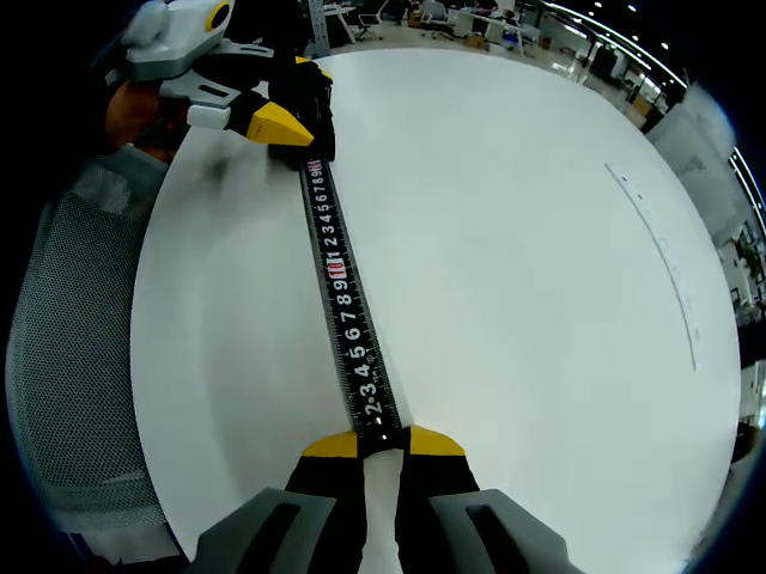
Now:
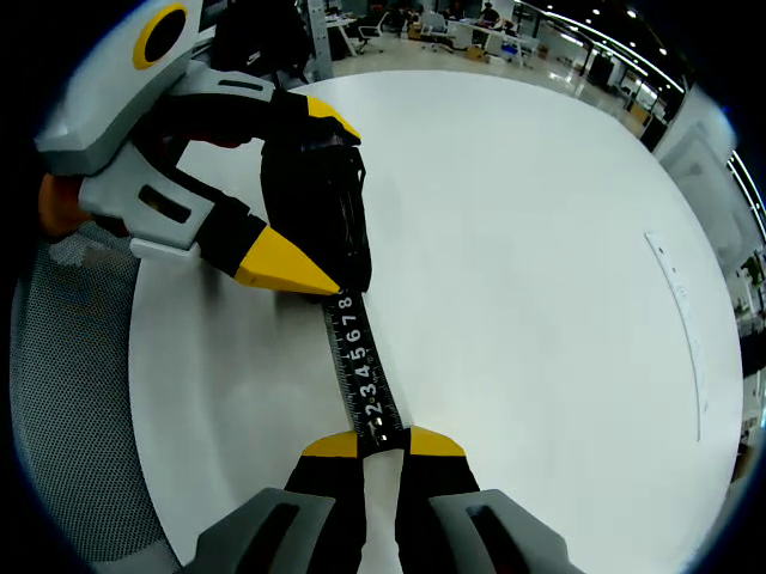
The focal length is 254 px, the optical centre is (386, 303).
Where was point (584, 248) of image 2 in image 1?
[532, 156]
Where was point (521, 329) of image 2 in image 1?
[466, 192]
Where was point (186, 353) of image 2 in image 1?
[196, 227]
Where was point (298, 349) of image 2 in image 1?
[287, 204]
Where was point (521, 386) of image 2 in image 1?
[468, 229]
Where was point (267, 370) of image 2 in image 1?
[261, 220]
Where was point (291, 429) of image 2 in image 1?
[272, 258]
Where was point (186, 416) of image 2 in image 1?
[184, 273]
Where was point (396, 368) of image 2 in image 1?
[360, 209]
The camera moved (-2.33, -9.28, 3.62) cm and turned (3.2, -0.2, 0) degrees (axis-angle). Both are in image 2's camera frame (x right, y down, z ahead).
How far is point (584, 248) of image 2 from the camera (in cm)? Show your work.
Match in image 1: (532, 156)
Lens distortion: too large to triangulate
Estimated depth ≈ 17.1 cm
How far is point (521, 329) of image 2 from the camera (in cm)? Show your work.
Match in image 1: (466, 192)
Lens distortion: too large to triangulate
Estimated depth ≈ 14.5 cm
